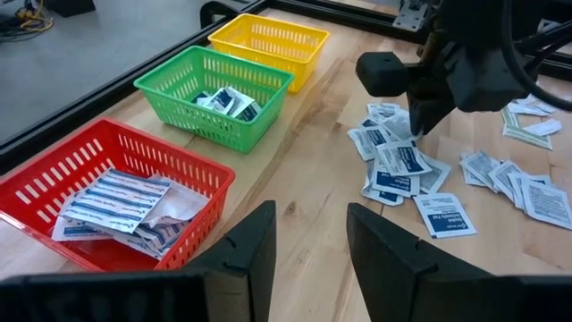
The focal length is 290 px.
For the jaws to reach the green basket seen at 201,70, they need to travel thirteen centimetres to the left, four centimetres up and thirty-two centimetres forward.
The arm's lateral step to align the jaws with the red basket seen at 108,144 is nineteen centimetres to the left.
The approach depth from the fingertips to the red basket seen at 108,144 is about seventeen centimetres.
